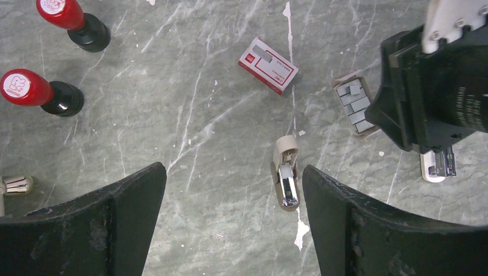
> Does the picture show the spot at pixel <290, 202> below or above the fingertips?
Below
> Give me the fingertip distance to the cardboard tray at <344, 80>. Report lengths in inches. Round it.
Around 10 in
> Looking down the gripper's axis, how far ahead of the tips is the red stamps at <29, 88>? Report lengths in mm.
Around 102 mm
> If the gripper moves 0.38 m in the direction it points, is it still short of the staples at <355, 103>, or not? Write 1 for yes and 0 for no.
0
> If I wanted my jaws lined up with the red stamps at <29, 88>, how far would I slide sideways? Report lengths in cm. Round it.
20 cm left
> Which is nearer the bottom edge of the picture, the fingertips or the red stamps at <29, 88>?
The fingertips
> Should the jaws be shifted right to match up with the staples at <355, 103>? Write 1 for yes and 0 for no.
1
